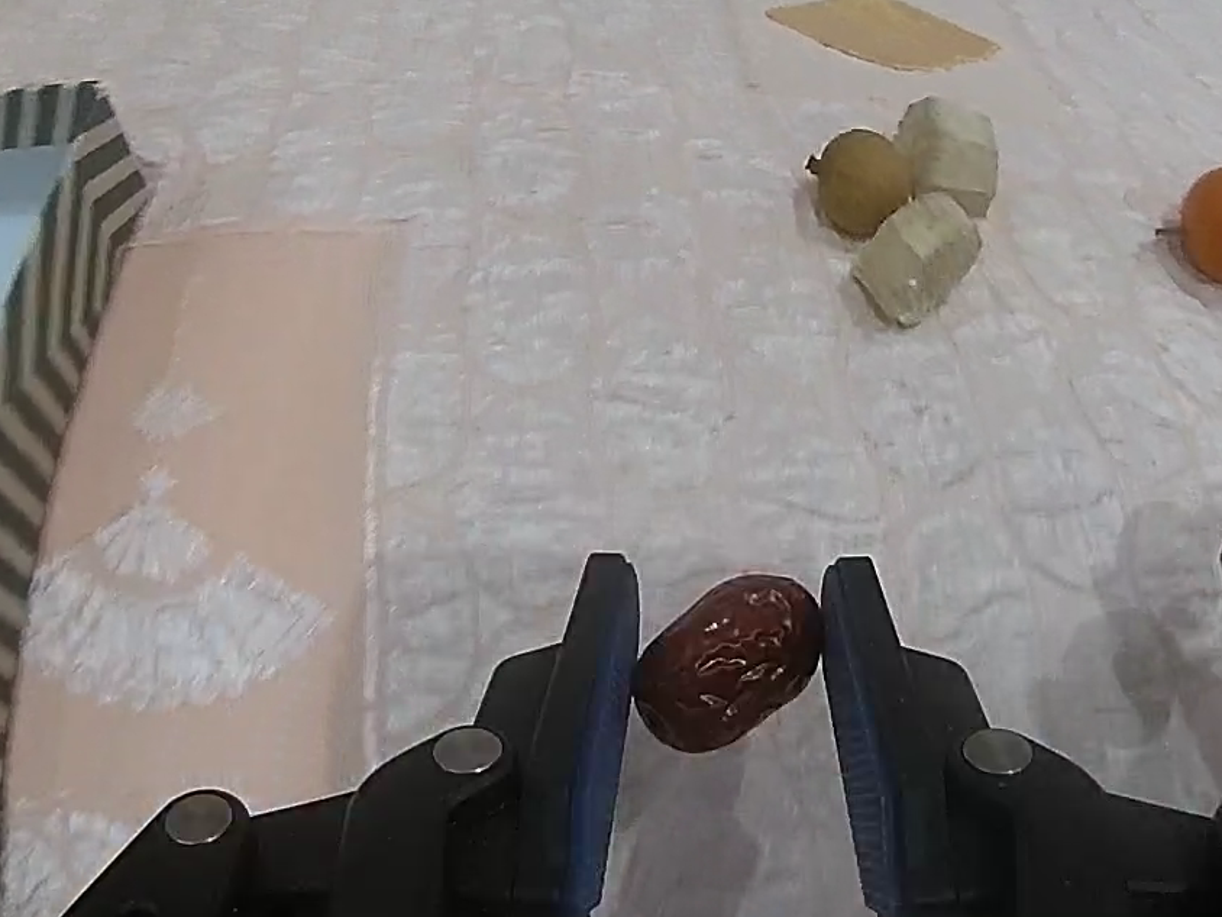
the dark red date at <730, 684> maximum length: 29 millimeters.
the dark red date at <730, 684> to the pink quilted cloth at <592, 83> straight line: 178 millimeters.
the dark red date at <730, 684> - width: 19 millimeters.
